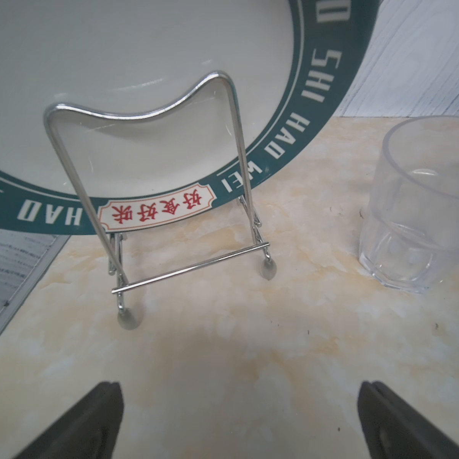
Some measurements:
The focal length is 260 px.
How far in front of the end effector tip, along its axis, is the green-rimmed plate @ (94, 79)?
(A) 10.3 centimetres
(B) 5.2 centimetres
(B) 5.2 centimetres
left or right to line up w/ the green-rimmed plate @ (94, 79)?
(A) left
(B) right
(A) left
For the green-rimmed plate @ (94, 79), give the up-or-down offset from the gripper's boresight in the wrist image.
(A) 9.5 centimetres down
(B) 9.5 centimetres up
(B) 9.5 centimetres up
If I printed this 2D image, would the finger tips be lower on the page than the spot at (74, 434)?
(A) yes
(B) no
(B) no
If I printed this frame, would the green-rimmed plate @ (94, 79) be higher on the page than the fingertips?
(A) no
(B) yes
(B) yes
